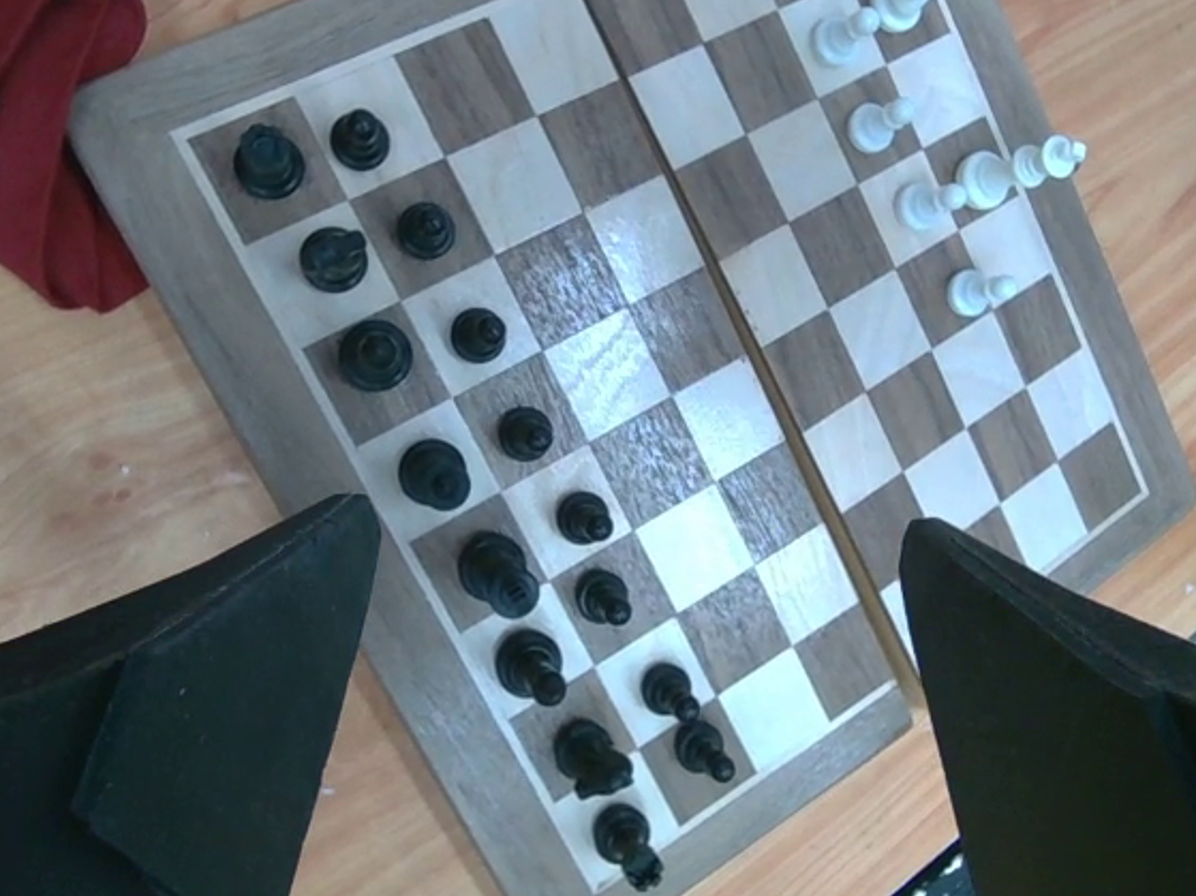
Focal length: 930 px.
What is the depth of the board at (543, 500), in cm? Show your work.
Actual span: about 28.6 cm
Edges: (295, 4), (724, 861)
Apparent span = sqrt((724 - 295)^2 + (861 - 4)^2) = 958 px
Depth = focal length * actual span / apparent span = 930 * 28.6 / 958 = 27.8 cm
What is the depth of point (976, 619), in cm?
11.5
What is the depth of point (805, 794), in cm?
30.5
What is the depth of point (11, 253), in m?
0.234
